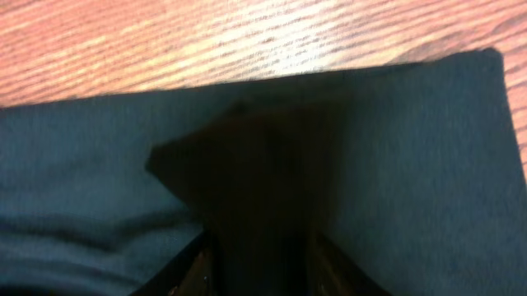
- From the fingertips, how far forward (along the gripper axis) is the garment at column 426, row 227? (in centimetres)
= 3.0
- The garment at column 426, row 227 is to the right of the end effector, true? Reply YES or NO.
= YES
